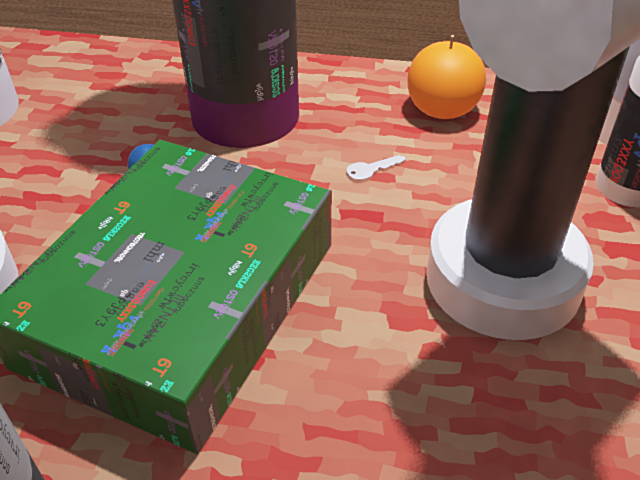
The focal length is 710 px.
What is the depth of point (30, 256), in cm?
46.7
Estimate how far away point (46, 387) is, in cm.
39.5
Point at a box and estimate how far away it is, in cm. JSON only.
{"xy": [167, 290], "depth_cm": 37.9}
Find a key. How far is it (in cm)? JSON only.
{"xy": [368, 170], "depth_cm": 52.3}
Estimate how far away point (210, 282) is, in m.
0.383
